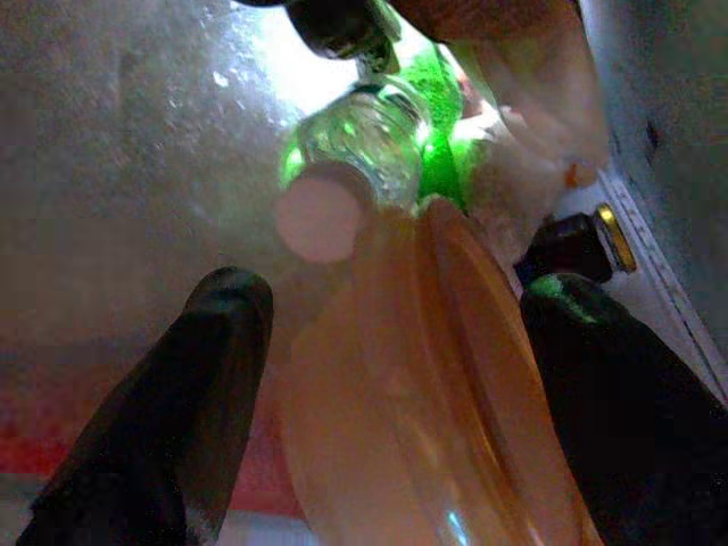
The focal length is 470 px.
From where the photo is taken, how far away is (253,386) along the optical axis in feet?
0.286

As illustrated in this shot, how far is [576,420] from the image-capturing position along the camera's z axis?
80mm

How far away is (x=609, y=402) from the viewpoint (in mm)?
69

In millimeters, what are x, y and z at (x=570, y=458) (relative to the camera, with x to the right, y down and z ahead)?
(37, 34, 83)

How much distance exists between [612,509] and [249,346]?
0.065 metres

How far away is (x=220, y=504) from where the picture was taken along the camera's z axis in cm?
7.3

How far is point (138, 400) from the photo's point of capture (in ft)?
0.198

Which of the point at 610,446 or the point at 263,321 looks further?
the point at 263,321

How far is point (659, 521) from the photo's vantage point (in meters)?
0.060

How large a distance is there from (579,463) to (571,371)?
1.6 cm

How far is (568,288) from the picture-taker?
0.299 ft

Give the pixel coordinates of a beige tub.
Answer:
(433, 387)

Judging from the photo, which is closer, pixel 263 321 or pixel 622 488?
pixel 622 488

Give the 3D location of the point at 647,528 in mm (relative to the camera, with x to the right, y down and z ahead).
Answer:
(38, 35, 63)

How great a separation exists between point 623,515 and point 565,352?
0.087 ft

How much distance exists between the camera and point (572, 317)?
0.269ft

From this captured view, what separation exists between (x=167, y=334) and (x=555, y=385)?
71 millimetres
